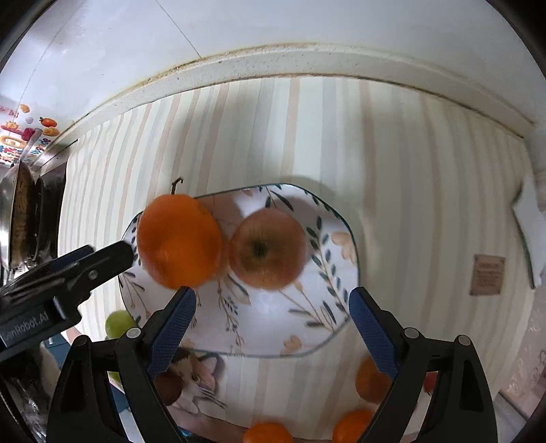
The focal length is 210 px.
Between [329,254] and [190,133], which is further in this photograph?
[190,133]

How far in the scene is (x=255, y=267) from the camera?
0.457 ft

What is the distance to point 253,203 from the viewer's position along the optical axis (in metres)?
0.196

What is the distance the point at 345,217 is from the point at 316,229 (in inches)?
1.36

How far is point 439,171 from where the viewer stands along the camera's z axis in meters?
0.173

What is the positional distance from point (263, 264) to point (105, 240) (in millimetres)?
295

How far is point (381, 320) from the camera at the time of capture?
76 millimetres

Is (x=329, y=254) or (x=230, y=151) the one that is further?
(x=230, y=151)

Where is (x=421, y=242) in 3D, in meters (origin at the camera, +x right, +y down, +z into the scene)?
(0.153, 0.011, 0.176)

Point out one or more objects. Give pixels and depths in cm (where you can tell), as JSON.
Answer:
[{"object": "brown label", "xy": [487, 274]}, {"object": "desk", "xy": [239, 136], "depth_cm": 22.5}, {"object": "apple", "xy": [268, 249], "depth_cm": 13.6}]

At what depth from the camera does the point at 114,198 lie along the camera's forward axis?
0.267 meters

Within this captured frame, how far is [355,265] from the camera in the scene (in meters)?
0.163

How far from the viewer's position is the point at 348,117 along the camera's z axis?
0.199 m

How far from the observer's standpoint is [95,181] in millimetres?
286

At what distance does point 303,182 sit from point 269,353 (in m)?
0.171

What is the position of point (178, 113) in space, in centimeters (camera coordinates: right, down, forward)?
(-13.4, -17.1, 24.9)

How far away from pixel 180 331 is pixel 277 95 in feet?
0.841

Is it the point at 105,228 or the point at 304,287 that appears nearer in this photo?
the point at 304,287
